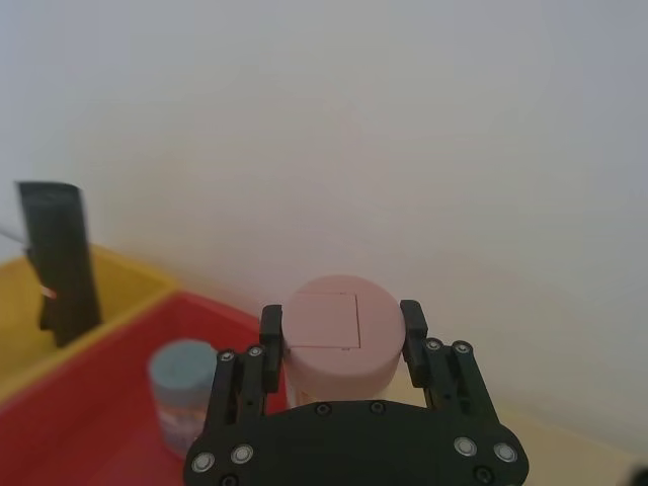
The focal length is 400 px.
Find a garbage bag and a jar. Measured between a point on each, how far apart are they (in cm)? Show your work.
Garbage bag: pixel (61, 258), depth ≈ 34.8 cm
Jar: pixel (339, 345), depth ≈ 15.3 cm
Offset across the image ≈ 24.0 cm
Depth offset = 34.8 − 15.3 = 19.5 cm
Total distance = √(offset across the image² + depth offset²) = √(24.0² + 19.5²) = 30.9 cm
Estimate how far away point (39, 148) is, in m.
0.495
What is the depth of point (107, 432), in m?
0.324
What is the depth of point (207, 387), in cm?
28.5
